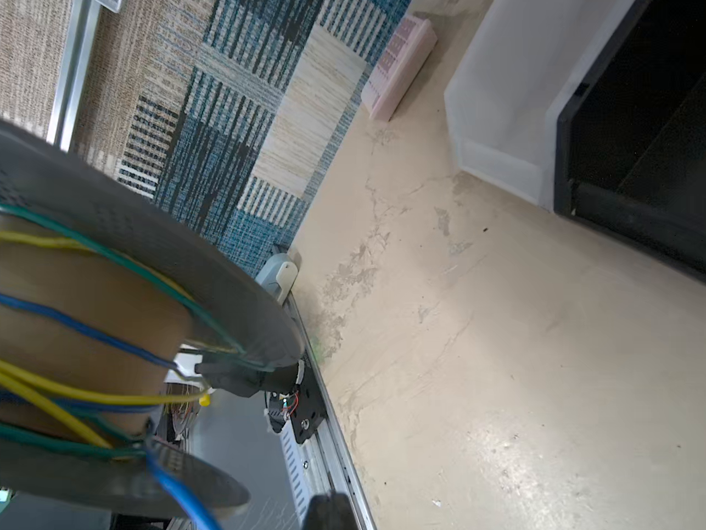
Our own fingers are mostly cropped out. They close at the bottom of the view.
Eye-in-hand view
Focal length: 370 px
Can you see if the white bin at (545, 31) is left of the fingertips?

no

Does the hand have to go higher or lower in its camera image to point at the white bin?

up

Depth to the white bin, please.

about 31.0 cm

